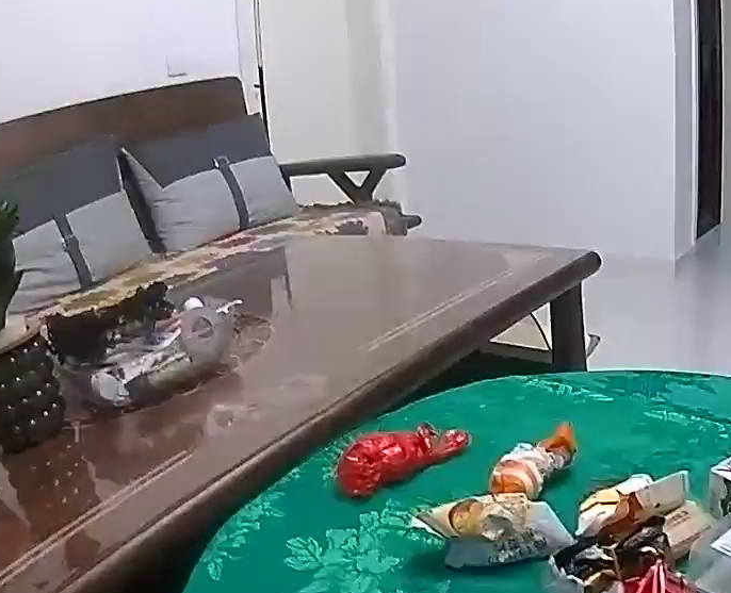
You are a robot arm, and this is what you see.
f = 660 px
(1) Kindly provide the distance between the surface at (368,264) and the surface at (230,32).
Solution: I get 5.9 feet.
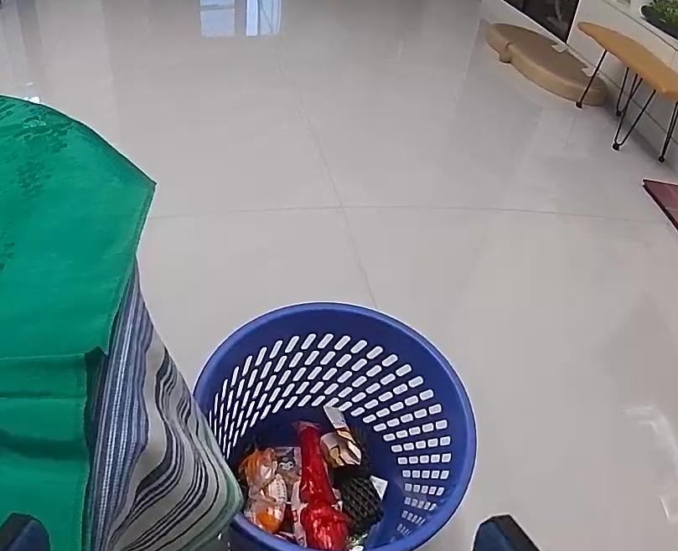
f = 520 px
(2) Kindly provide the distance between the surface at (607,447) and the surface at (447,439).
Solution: I get 1.5 feet.
